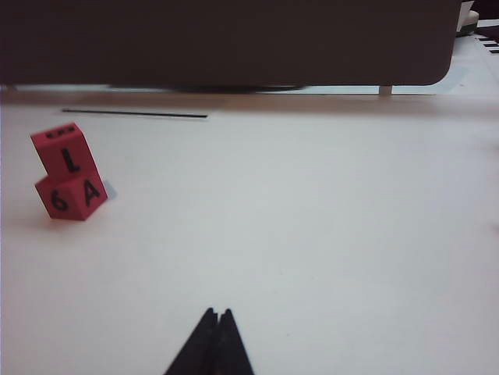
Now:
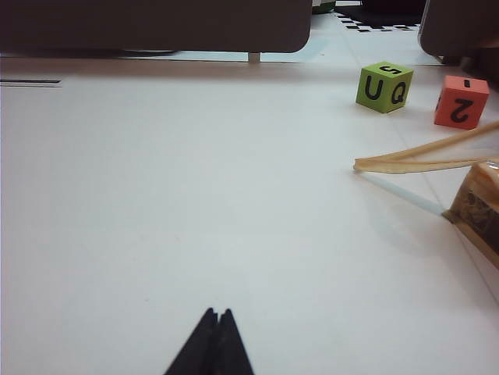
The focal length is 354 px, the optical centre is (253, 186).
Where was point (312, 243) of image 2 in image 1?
[454, 304]
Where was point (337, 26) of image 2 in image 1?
[480, 50]
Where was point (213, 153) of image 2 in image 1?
[344, 193]
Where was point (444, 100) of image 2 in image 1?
out of view
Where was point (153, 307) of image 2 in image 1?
[293, 344]
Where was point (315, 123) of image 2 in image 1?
[455, 165]
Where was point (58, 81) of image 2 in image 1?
[206, 116]
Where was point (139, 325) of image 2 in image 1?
[281, 359]
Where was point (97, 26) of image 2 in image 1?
[239, 66]
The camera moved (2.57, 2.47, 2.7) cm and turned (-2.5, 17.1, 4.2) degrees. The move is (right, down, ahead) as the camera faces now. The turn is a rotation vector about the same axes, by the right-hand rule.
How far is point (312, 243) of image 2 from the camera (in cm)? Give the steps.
Same point in image 1: (454, 304)
Lens distortion: small
With the camera's turn undone = (454, 304) rotated by (2.5, -17.1, -4.2) degrees = (336, 265)
Shift in x = 336 - 312 = 24 px
Pixels from centre = 336 - 253 = 83 px
Depth = (focal length × move right - pixels from centre × move ahead) / shift = (354 × 2.57 - 83 × 2.7) / 24 = (909.78 - 224.1) / 24 = 685.68 / 24 = 28.6 cm
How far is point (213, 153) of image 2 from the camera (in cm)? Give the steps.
Same point in image 1: (344, 193)
Lens distortion: small
With the camera's turn undone = (344, 193) rotated by (2.5, -17.1, -4.2) degrees = (236, 175)
Shift in x = 236 - 213 = 23 px
Pixels from centre = 236 - 253 = -17 px
Depth = (focal length × move right - pixels from centre × move ahead) / shift = (354 × 2.57 - (-17) × 2.7) / 23 = (909.78 - (-45.9)) / 23 = 955.68 / 23 = 41.6 cm
